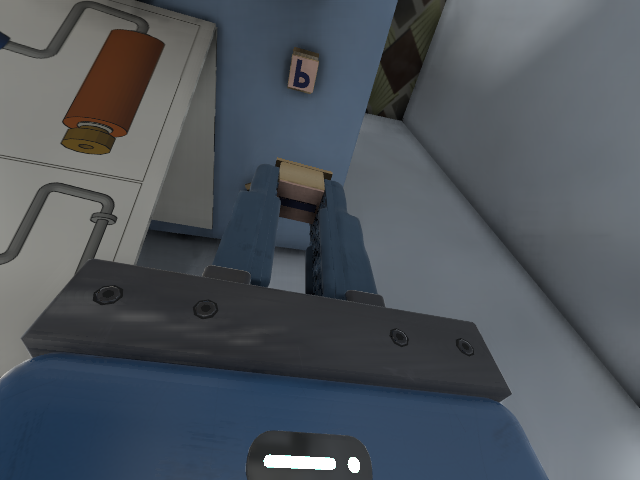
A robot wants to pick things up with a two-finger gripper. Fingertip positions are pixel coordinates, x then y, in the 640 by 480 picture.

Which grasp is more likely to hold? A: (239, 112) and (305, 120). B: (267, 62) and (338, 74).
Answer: B

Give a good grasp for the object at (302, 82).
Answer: [[276, 63], [328, 76]]

